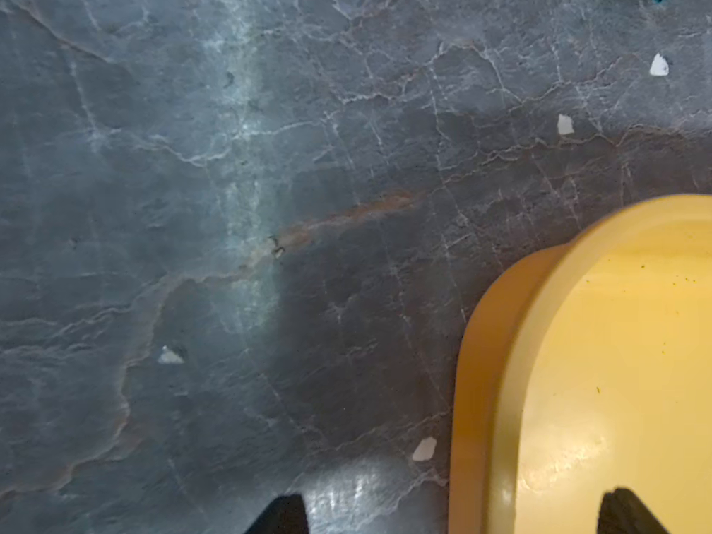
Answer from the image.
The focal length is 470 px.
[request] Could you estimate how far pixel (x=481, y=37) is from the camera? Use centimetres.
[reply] 15.6
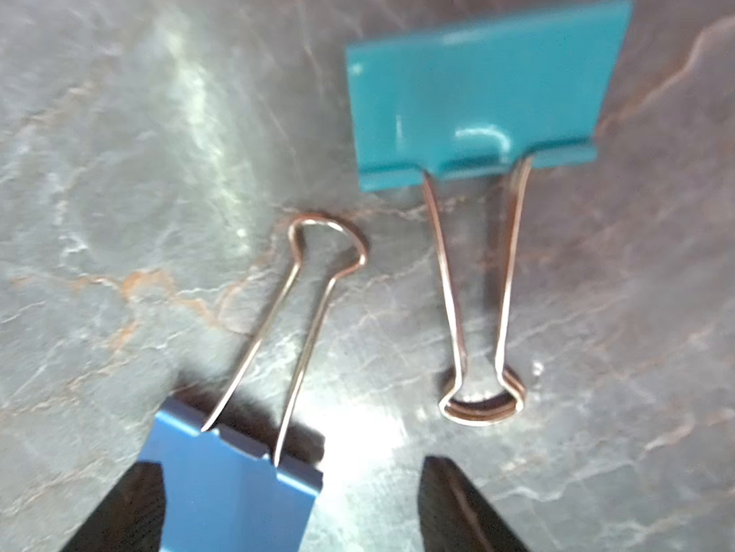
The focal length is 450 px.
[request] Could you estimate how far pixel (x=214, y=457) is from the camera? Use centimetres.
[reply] 12.7
